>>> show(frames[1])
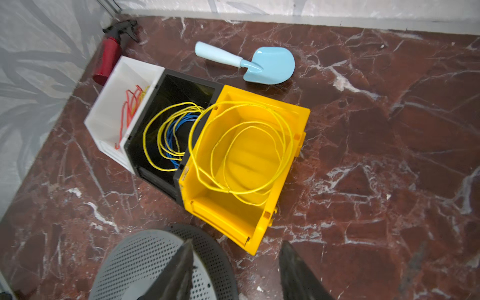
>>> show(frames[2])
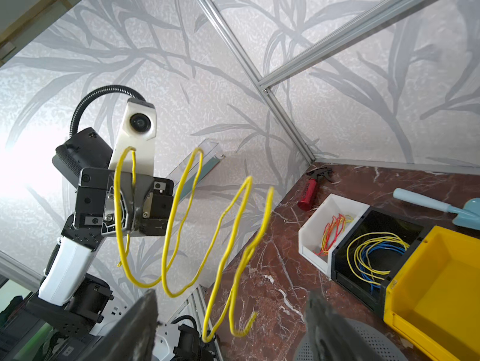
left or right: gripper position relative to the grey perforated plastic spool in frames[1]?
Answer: right
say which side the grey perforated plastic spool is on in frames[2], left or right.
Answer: right
